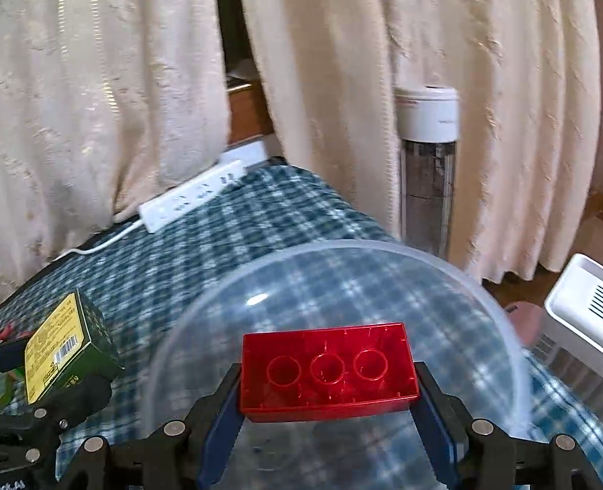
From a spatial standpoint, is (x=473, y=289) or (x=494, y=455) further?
(x=473, y=289)

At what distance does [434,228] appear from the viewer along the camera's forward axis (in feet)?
2.044

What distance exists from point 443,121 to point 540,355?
0.423 meters

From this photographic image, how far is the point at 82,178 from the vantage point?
15.46 inches

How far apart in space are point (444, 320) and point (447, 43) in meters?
0.686

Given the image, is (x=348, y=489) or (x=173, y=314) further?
(x=173, y=314)

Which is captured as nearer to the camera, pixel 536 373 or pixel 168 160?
pixel 536 373

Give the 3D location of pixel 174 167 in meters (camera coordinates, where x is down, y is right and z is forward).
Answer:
(-0.119, -0.188, 0.408)

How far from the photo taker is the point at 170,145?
1.261ft

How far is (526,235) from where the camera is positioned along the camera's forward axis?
36.35 inches

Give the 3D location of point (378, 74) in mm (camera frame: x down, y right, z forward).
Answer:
(-263, 107, 392)

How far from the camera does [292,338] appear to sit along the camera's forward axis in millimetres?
109

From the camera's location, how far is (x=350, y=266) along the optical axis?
245 mm

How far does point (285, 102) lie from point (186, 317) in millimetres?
433

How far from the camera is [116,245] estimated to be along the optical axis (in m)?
0.447

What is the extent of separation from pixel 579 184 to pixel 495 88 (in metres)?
0.688

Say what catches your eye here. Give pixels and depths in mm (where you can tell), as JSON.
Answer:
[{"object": "clear plastic bowl", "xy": [212, 298]}, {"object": "red translucent plastic building brick", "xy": [329, 369], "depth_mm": 102}]

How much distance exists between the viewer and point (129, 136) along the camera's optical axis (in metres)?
0.446
